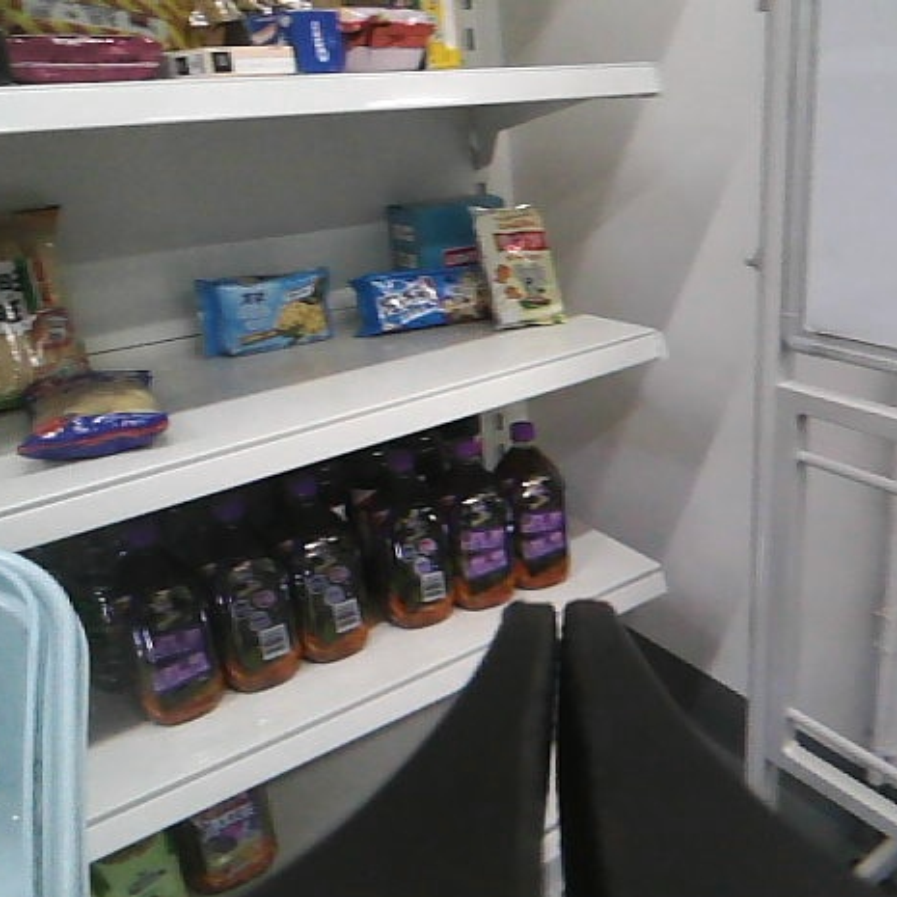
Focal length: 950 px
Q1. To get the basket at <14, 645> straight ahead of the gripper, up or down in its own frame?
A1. down

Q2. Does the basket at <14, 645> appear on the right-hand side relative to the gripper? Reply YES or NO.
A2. NO

